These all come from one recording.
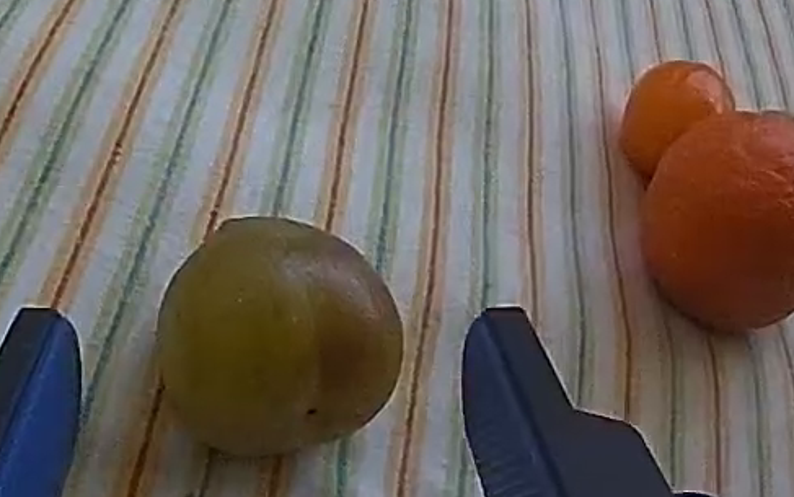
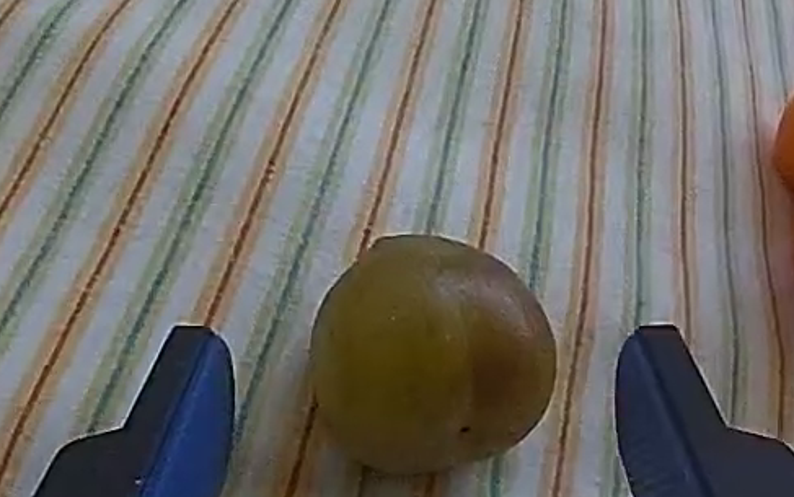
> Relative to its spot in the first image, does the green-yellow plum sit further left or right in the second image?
right
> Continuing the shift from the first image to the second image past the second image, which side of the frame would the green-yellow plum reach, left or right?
right
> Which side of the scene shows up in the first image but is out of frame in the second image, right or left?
right
